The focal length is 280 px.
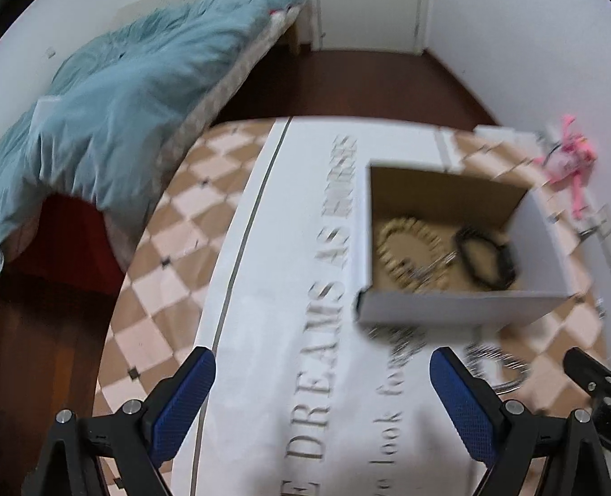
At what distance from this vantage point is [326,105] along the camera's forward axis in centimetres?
127.5

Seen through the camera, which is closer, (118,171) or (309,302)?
(309,302)

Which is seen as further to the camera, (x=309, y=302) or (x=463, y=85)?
(x=463, y=85)

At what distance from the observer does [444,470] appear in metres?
0.141

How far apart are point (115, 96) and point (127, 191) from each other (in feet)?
0.511

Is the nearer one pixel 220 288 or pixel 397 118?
pixel 220 288

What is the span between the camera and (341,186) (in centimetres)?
30.8

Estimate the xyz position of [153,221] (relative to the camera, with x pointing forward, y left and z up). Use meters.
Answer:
(0.309, 0.191, 0.037)

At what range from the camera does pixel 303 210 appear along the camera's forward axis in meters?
0.292

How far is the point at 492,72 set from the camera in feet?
3.116

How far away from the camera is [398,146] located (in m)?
0.346

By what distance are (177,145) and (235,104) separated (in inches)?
44.81

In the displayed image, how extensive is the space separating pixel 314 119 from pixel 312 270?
262mm

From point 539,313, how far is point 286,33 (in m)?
2.388

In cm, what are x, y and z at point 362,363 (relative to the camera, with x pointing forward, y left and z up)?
(20.1, -4.4, -9.0)

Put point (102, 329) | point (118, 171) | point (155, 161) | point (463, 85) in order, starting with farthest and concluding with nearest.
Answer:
point (463, 85)
point (102, 329)
point (155, 161)
point (118, 171)

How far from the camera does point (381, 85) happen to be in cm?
140.2

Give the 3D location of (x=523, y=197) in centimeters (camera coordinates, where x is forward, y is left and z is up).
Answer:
(21.3, -21.9, 5.7)

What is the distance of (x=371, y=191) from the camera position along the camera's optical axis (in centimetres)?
25.2

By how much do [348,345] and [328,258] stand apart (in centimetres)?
8.4

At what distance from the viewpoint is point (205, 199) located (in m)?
0.318

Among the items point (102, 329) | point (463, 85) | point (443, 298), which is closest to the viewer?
point (443, 298)

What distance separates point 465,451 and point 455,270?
0.546ft
